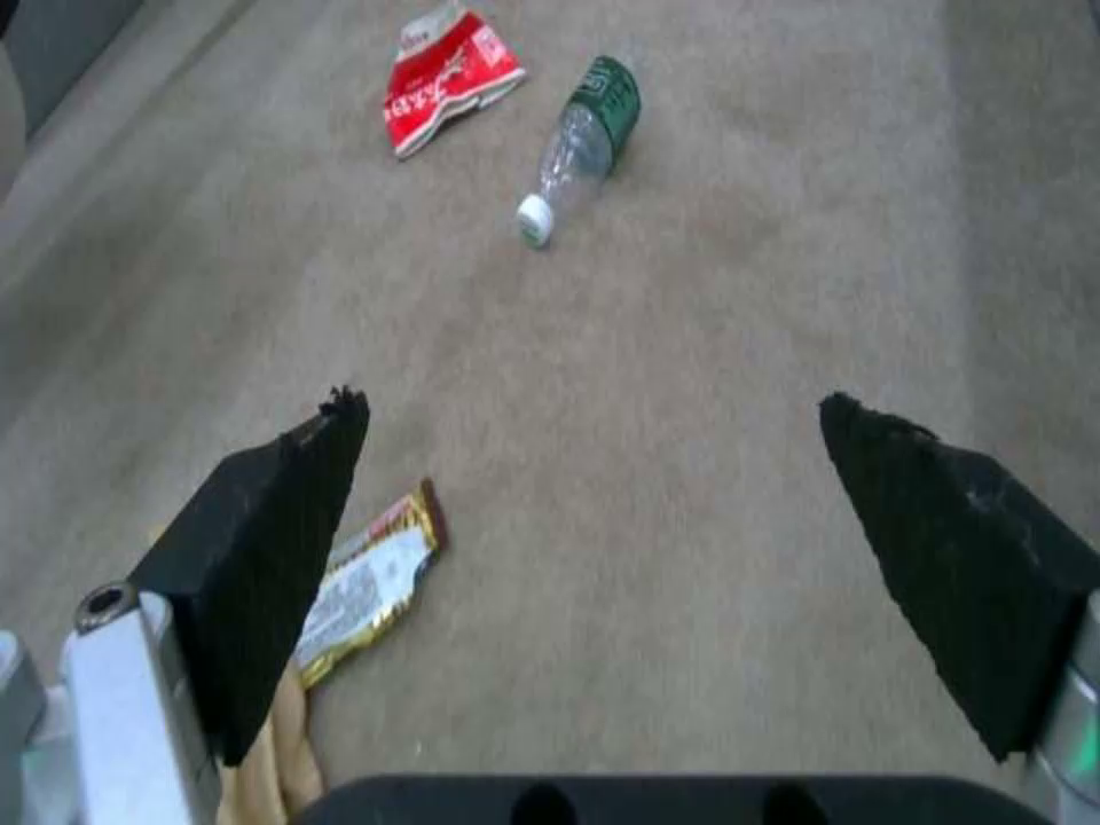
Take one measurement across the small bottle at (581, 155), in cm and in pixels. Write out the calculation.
Real size: about 6.1 cm
Edge pixels: (550, 140), (610, 170)
Apparent size = sqrt((610 - 550)^2 + (170 - 140)^2) = 67 px
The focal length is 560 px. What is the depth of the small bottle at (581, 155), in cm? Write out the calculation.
Distance from the camera = focal length * real size / apparent size = 560 * 6.1 / 67 = 51.0 cm
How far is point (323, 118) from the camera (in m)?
0.680
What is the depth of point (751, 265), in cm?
45.8
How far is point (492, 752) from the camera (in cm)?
32.2
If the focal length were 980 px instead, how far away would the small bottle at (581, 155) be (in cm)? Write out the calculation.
Distance from the camera = focal length * real size / apparent size = 980 * 6.1 / 67 = 89.2 cm
